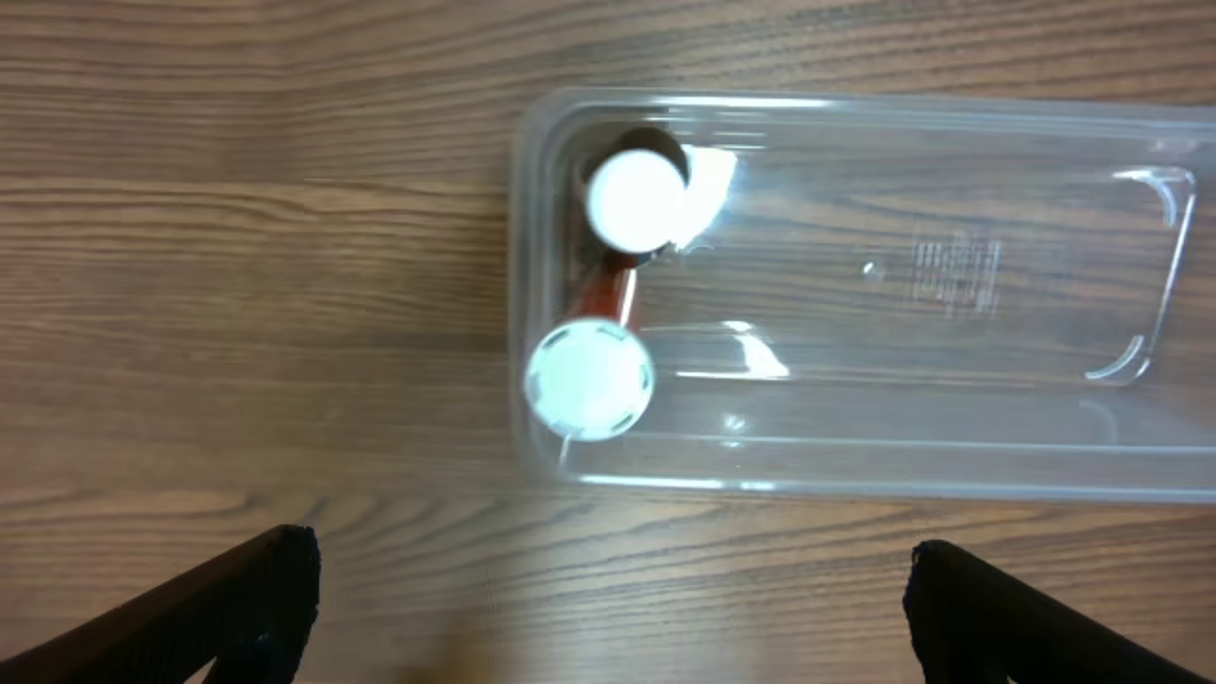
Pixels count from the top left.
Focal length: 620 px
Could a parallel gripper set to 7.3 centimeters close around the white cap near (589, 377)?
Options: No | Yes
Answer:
Yes
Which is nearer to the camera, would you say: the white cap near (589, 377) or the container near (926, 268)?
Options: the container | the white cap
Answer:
the white cap
